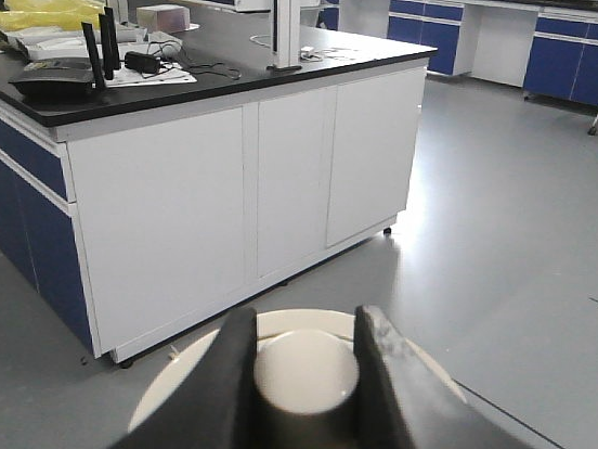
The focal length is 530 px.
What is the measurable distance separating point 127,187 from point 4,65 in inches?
23.89

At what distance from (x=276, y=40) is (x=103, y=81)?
1.774 ft

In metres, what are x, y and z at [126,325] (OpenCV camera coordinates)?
(-0.493, 0.289, 1.540)

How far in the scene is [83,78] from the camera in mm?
1289

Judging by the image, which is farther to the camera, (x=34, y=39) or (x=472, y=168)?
(x=472, y=168)

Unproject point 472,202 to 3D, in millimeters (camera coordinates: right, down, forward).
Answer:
(873, -112, 2698)

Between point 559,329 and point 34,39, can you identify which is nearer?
point 34,39

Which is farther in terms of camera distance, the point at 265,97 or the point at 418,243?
the point at 418,243

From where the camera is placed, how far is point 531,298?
1.96 meters

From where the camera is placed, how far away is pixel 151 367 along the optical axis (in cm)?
159.2

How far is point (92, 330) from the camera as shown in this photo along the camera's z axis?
1478 millimetres

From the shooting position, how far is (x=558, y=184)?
2.93 m

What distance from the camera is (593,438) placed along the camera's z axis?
4.621 feet

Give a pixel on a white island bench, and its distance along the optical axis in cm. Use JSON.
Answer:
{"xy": [226, 178], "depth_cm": 158.5}

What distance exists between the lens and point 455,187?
2874mm

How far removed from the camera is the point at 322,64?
1.71 m

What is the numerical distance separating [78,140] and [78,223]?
215 mm

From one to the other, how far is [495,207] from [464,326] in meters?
1.04
